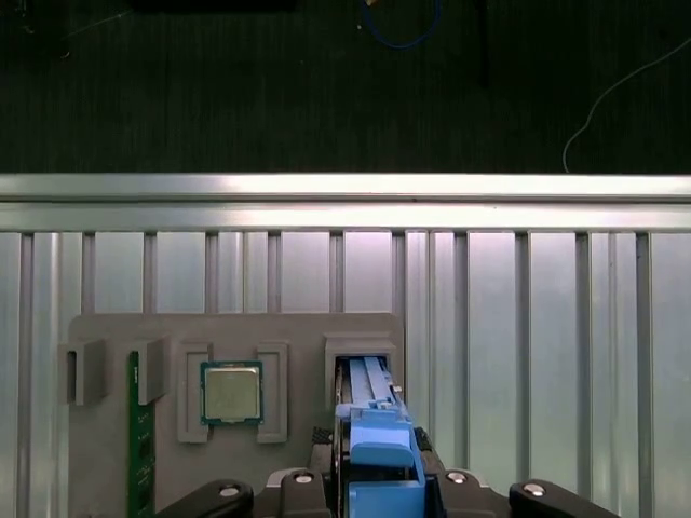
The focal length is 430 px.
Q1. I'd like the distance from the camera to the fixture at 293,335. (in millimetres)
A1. The camera is 262 mm from the fixture at 293,335.

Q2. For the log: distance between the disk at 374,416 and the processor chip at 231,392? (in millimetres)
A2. The distance is about 145 mm.

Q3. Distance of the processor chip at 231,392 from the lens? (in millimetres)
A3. Around 250 mm.

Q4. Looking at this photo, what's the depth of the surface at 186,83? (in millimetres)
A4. It's 1069 mm away.

